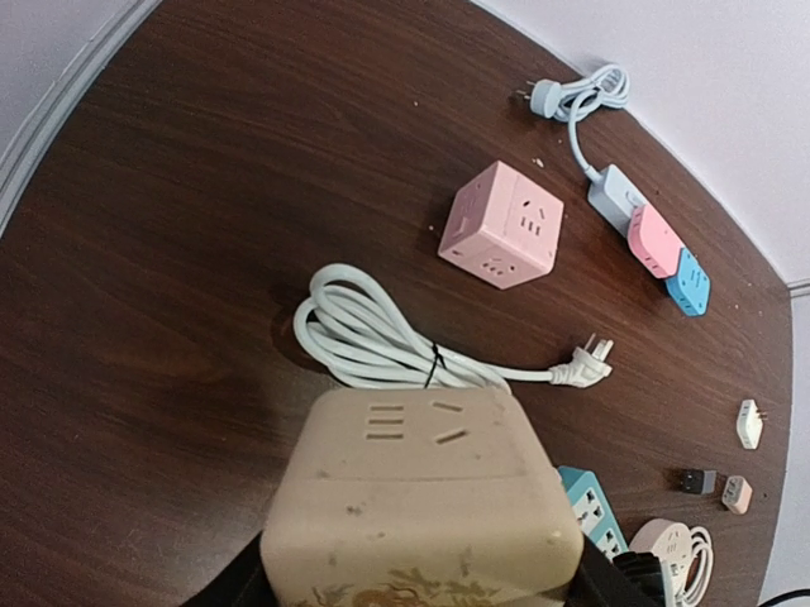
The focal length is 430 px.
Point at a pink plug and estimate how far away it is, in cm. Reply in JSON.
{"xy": [501, 230], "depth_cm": 25.5}
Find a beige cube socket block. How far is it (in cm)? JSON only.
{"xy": [420, 498], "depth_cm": 6.8}
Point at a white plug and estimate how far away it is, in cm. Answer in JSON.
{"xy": [749, 420], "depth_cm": 46.4}
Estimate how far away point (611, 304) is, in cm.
37.7
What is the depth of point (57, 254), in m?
0.194
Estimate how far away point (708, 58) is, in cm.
36.0
